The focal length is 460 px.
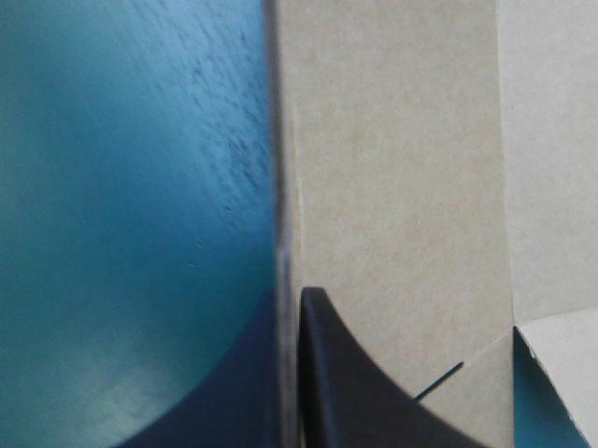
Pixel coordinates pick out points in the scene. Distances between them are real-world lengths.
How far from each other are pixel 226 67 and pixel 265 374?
27.8 cm

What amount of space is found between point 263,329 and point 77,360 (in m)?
0.265

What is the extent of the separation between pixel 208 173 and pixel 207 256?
0.057 metres

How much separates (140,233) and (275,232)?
9.1 cm

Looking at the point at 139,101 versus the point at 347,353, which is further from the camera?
the point at 139,101

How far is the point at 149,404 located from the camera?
0.305m

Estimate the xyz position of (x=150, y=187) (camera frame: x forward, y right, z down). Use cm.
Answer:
(31.6, -9.8, -0.9)

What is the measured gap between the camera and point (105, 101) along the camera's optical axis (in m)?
0.318

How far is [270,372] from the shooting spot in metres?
0.078

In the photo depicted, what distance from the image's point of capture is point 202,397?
7.1cm

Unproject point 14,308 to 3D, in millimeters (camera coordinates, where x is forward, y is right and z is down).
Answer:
(307, -184, 71)

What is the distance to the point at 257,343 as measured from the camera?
88mm

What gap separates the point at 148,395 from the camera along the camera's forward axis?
30.6 centimetres

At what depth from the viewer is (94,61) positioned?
31.9 cm

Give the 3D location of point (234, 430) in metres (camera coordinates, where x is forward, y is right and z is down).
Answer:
(0.061, -0.008, 0.030)

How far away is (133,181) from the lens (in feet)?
1.035

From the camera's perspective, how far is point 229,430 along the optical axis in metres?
0.061

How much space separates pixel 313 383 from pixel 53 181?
288 mm

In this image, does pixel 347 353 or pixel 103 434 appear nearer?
pixel 347 353

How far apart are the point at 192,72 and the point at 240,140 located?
0.190 ft

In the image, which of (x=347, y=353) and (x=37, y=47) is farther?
(x=37, y=47)
